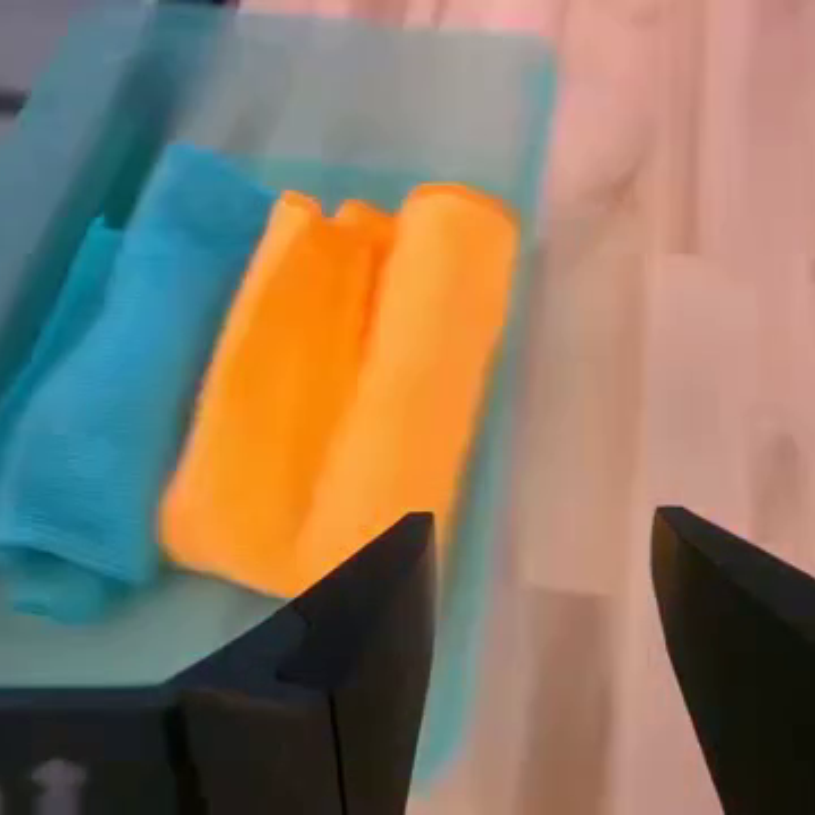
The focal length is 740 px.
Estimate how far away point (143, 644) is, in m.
0.239
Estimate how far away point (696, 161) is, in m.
0.323
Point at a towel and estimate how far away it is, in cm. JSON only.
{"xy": [75, 453], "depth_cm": 23.5}
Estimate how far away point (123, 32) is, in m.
0.282
